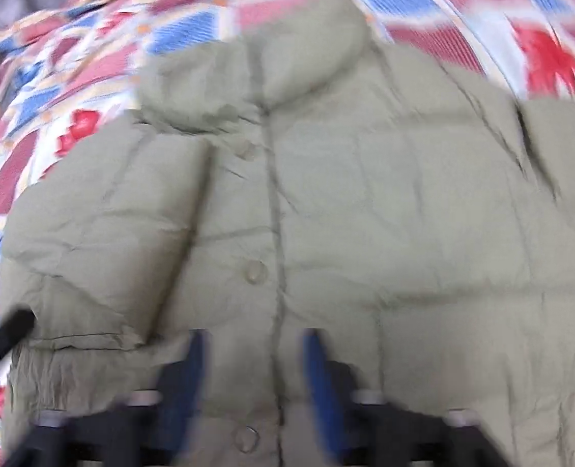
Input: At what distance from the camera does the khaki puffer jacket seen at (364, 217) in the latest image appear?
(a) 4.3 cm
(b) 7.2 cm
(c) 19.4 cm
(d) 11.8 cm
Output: c
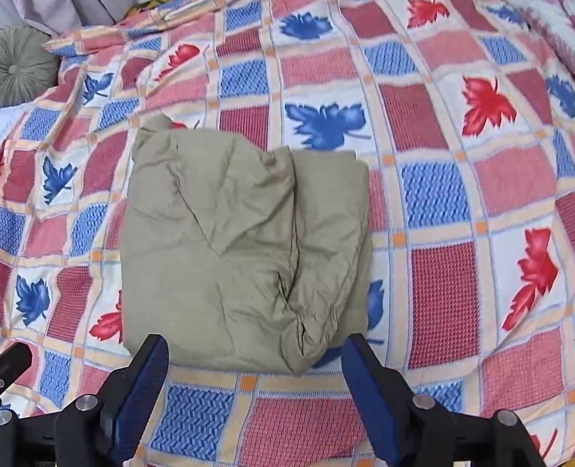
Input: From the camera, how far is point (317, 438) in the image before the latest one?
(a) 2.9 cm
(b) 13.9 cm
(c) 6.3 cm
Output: b
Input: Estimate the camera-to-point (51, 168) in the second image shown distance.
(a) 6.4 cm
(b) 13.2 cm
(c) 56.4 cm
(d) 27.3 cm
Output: c
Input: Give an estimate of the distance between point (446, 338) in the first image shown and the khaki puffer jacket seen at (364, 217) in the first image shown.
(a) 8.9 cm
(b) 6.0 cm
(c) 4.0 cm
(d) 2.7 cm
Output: a
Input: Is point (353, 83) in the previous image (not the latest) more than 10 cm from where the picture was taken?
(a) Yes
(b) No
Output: a
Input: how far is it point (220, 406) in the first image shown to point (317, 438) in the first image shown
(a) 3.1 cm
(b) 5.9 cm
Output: b
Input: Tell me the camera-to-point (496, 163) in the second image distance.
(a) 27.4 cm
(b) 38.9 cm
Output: b
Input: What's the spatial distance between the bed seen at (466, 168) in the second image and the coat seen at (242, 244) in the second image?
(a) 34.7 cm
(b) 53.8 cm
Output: a
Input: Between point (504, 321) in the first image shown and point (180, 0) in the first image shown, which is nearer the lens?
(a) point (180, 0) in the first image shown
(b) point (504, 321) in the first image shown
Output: b
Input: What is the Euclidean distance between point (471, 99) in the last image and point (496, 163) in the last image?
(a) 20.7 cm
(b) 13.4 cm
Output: b
